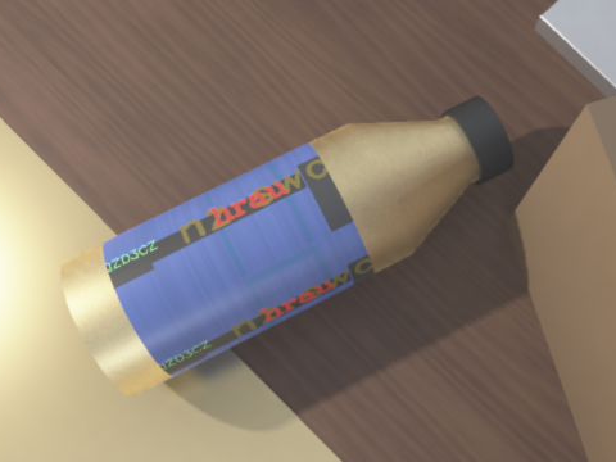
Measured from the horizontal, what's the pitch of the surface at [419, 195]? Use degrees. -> 41
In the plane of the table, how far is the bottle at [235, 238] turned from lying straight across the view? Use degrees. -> 26
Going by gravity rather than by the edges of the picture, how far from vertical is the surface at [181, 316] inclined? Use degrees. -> 58
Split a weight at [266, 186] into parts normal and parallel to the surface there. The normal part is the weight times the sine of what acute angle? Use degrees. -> 62
